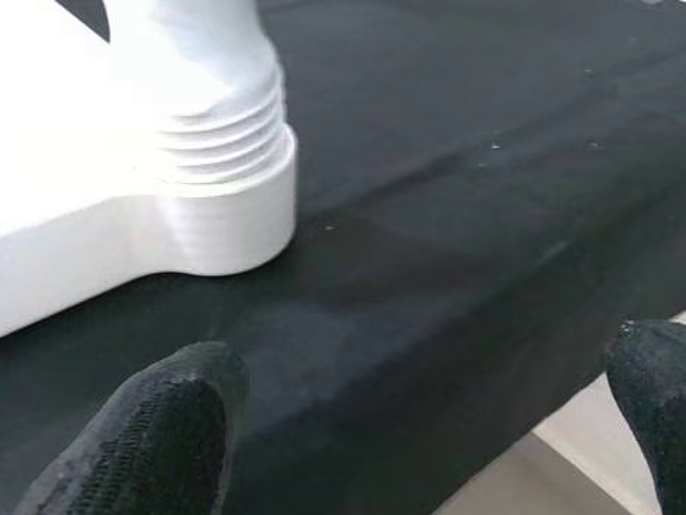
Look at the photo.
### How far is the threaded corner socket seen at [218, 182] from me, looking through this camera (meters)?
Approx. 0.186 meters.

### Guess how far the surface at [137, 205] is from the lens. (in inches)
Approx. 7.1 inches.

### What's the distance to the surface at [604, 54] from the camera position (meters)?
Approx. 0.366 meters.

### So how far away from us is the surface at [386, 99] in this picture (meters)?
Approx. 0.305 meters.

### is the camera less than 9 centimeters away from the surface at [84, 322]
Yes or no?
No.

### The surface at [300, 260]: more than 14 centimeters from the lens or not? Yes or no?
Yes.

